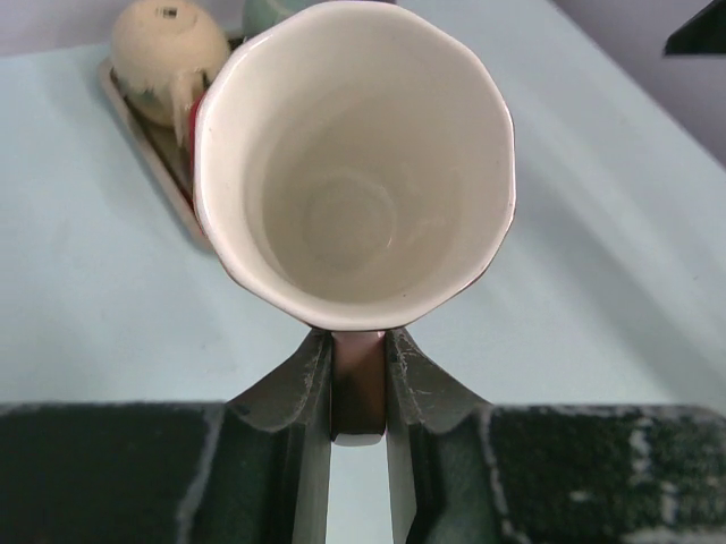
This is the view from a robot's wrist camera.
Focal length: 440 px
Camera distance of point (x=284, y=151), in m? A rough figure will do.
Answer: 0.14 m.
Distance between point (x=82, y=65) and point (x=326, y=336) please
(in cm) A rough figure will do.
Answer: 46 cm.
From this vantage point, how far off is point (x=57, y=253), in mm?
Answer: 339 mm.
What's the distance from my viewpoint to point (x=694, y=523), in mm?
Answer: 29 mm.
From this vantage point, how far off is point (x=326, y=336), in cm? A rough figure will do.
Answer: 12 cm.
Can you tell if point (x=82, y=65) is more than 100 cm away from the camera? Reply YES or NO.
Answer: NO.
